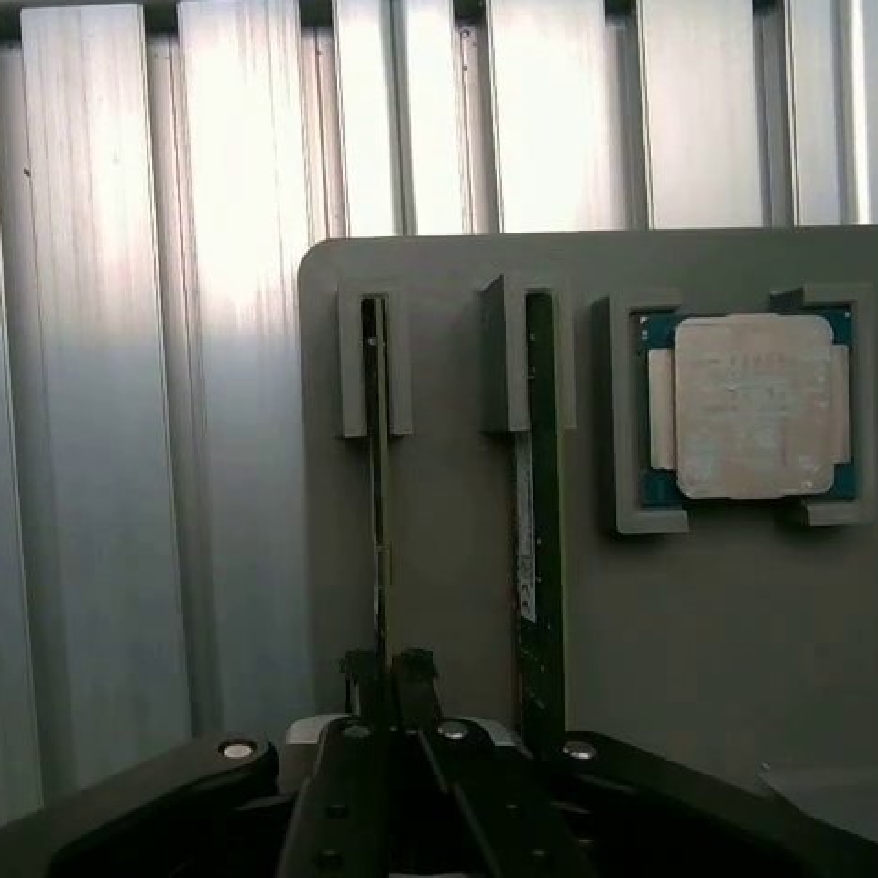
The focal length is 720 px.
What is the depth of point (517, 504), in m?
0.174
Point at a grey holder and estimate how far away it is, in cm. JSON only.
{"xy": [455, 290], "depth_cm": 18.0}
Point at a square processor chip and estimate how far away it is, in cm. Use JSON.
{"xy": [750, 406], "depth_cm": 16.8}
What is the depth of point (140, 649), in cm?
18.6
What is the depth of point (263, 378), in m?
0.185
